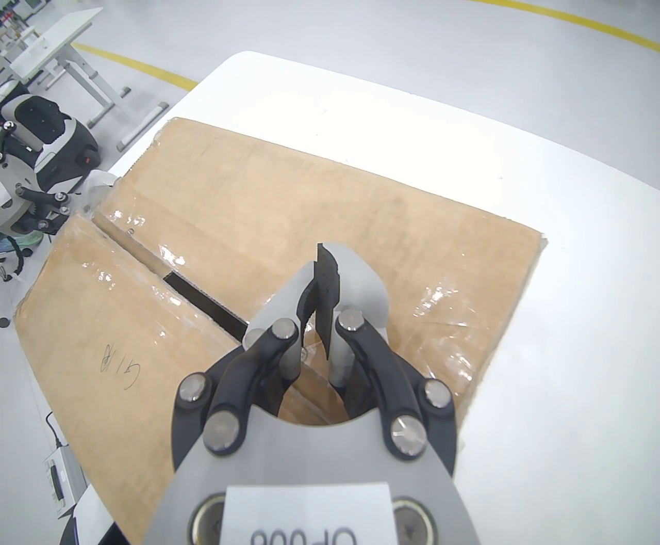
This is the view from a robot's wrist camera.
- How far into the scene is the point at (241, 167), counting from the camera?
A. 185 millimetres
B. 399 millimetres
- A.
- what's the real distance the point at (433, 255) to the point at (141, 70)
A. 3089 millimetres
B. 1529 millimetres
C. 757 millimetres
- A.
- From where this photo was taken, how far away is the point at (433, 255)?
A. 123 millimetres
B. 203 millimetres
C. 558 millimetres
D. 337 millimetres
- A.
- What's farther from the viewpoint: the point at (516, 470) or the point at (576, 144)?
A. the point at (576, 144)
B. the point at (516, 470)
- A.
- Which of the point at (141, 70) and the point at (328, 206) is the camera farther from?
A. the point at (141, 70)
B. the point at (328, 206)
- A.
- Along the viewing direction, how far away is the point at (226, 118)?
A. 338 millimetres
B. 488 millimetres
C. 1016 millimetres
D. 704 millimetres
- B.
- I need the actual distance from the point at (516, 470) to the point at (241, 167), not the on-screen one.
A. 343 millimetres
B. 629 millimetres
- A.
